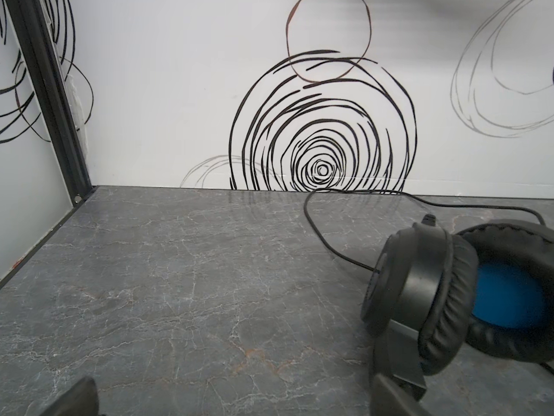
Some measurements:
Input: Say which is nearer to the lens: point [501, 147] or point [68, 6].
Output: point [68, 6]
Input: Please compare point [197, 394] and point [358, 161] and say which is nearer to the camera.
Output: point [197, 394]
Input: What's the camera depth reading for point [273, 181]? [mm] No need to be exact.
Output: approx. 532 mm
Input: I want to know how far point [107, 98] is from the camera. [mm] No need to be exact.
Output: approx. 453 mm
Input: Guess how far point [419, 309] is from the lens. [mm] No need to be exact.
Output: approx. 202 mm
